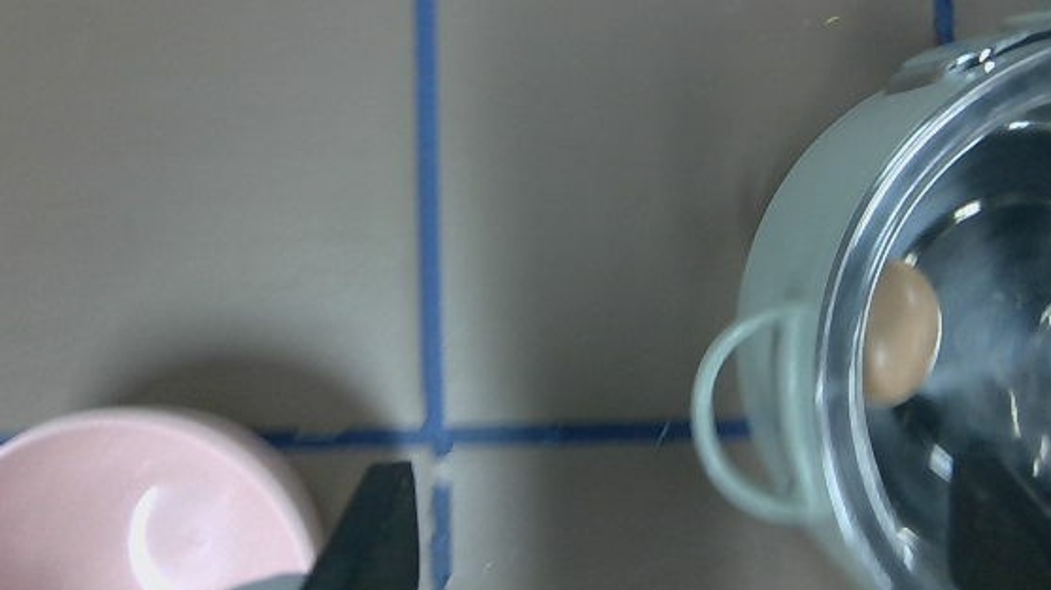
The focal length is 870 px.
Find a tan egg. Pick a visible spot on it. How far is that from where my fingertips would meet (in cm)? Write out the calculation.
Where the fingertips would meet: pixel (676, 482), depth ≈ 16.0 cm
Tan egg: pixel (902, 327), depth ≈ 33.3 cm
Forward = object depth − fingertip depth = 33.3 − 16.0 = 17.3 cm
Right of the fingertips ≈ 9.9 cm
Down from the fingertips ≈ 0.3 cm
Total distance = √(forward² + right² + down²) = √(17.3² + 9.9² + 0.3²) = 19.9 cm
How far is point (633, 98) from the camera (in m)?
0.41
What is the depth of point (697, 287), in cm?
40.8
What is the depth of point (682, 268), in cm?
40.8
